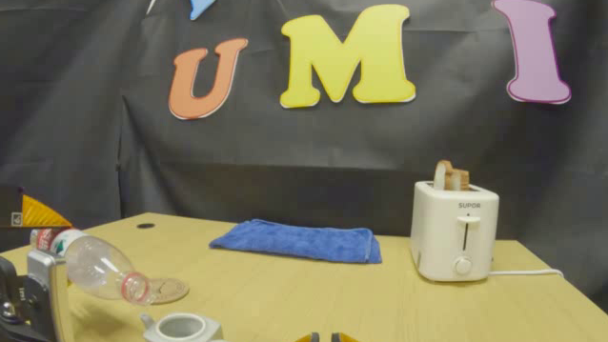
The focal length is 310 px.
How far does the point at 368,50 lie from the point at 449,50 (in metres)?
0.198

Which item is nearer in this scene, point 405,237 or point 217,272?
point 217,272

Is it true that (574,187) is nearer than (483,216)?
No

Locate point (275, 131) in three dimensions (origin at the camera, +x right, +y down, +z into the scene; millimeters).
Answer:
(-76, -120, 803)

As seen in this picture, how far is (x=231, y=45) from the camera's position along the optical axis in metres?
0.904

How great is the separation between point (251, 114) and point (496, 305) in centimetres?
77.6

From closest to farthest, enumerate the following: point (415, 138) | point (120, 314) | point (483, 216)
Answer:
point (120, 314)
point (483, 216)
point (415, 138)

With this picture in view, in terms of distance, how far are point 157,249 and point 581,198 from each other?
3.104 ft

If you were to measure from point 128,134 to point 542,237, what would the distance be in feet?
4.549

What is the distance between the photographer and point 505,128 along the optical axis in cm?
52.5

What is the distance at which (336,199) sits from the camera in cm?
72.8

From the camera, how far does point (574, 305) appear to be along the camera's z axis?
10.27 inches

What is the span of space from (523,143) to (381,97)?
1.120 feet

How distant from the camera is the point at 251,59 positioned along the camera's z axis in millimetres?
859

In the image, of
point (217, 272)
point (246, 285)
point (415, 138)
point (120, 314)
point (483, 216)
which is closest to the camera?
point (120, 314)

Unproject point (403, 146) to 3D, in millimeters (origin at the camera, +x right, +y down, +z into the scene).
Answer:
(220, -66, 646)

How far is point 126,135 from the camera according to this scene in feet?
3.453

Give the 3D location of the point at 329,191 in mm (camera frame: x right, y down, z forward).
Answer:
(62, 55, 733)

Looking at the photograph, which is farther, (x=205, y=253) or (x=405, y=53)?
(x=405, y=53)

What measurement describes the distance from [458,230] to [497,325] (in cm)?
17.5

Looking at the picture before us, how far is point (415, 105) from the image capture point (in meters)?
0.629

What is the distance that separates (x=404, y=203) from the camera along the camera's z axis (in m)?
0.658

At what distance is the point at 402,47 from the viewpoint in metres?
0.635
